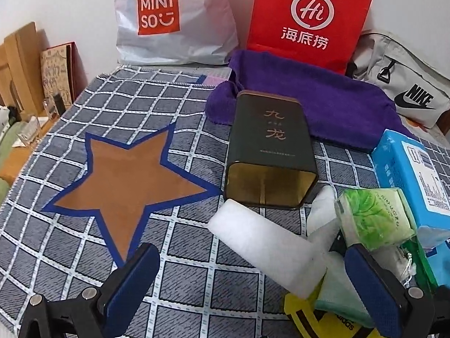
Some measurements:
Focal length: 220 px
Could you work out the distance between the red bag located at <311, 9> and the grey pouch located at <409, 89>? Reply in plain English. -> A straight line from the red bag located at <311, 9> to the grey pouch located at <409, 89> would be 11.4 in long.
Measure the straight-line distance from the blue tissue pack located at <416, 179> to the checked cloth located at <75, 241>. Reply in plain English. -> The distance of the blue tissue pack located at <416, 179> from the checked cloth located at <75, 241> is about 14.9 in.
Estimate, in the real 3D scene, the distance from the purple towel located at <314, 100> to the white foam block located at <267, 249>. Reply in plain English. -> Taking depth into account, the purple towel located at <314, 100> and the white foam block located at <267, 249> are 12.9 in apart.
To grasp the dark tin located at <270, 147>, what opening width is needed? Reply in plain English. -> The breadth of the dark tin located at <270, 147> is about 3.0 in.
